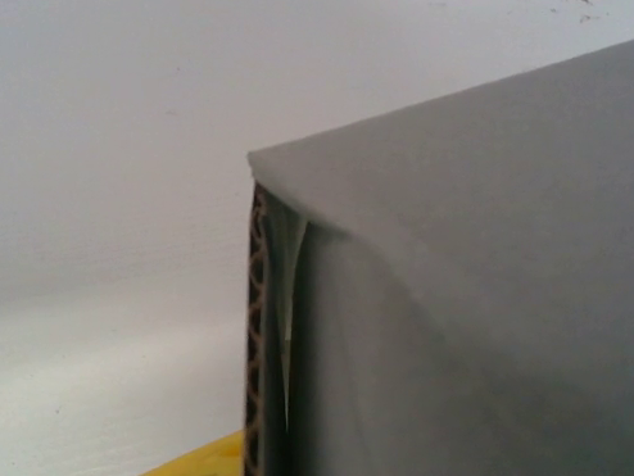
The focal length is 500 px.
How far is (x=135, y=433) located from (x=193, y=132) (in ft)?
0.46

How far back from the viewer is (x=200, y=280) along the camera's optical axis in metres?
0.23

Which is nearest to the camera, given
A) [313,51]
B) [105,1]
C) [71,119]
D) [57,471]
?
[57,471]

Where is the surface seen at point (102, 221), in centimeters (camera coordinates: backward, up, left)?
(-21.6, 0.7, 9.5)

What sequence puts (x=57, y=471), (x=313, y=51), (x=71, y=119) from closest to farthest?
(x=57, y=471), (x=71, y=119), (x=313, y=51)

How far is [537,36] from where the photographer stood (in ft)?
1.15

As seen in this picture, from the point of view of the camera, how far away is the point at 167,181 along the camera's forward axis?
0.761 feet

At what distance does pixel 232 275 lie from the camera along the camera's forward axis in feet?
0.76

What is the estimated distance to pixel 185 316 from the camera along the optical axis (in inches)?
8.57

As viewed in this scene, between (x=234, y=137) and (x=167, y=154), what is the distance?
0.113ft

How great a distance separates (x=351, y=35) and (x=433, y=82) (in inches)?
2.20

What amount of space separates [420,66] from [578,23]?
142mm

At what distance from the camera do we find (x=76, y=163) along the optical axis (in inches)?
8.62

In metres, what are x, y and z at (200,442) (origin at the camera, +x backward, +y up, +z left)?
(-0.205, -0.086, 0.049)

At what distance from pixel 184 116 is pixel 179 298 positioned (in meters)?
0.09

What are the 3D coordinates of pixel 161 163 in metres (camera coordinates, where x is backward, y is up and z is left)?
(-0.233, 0.035, 0.073)

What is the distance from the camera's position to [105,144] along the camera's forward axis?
0.23 meters

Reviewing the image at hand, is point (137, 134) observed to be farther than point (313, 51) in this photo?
No

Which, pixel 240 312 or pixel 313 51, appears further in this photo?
pixel 313 51

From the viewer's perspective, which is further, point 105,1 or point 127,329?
point 105,1

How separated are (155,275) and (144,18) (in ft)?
0.43

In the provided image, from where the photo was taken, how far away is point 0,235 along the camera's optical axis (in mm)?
200

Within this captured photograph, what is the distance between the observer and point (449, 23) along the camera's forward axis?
0.32m
